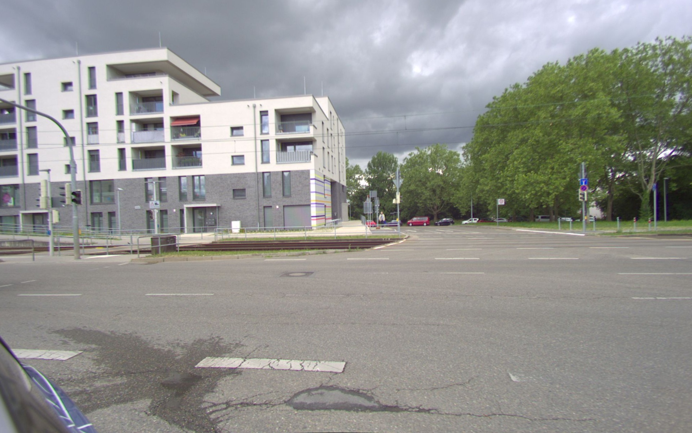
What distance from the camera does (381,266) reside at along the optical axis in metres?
10.4

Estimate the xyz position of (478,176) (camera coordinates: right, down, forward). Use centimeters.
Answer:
(2013, -541, 5237)

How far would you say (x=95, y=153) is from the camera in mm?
38619

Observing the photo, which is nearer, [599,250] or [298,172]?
[599,250]

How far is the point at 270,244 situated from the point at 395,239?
25.0 feet

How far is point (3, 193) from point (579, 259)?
186 feet

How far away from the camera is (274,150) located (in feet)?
118

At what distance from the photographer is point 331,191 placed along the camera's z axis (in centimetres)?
5186

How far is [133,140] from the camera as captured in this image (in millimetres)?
38015

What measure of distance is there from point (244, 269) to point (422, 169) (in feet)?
232

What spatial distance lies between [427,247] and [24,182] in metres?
45.2

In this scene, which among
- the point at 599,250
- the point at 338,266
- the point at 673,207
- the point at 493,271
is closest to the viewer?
the point at 493,271

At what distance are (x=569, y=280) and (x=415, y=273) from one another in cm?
320

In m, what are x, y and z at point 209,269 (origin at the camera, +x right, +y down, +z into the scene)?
(-3.90, 1.55, 10.71)

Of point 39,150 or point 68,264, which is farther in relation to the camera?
point 39,150

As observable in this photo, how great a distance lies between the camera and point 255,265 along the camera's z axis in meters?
11.2

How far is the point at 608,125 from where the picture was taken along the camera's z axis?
37662 mm

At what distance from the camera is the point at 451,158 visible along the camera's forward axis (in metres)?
78.1

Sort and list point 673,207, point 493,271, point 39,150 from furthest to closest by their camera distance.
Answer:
point 673,207, point 39,150, point 493,271

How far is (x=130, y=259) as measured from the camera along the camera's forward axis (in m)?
13.6

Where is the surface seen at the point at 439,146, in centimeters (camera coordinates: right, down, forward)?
(2126, -1438, 7729)

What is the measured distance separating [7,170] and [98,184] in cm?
1118

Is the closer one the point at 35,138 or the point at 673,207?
the point at 35,138
